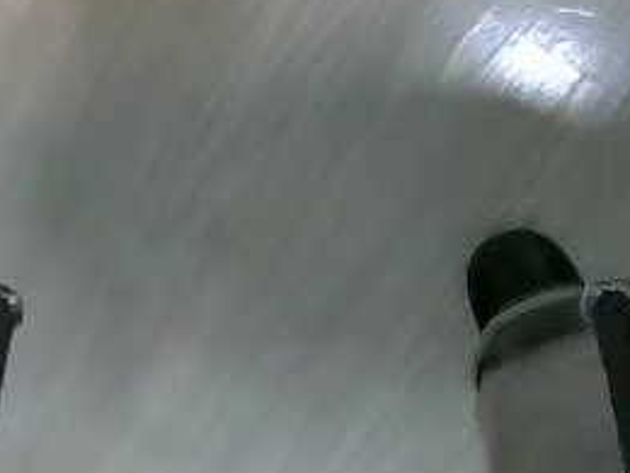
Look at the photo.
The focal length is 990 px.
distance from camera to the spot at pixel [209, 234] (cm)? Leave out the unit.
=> 62.4
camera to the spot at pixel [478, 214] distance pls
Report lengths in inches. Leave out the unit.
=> 24.2
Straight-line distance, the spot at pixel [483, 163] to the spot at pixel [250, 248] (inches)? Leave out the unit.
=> 6.0
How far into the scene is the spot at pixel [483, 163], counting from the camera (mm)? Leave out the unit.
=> 608
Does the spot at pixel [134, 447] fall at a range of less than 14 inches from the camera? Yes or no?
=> No.
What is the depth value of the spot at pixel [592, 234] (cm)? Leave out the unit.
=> 61.2
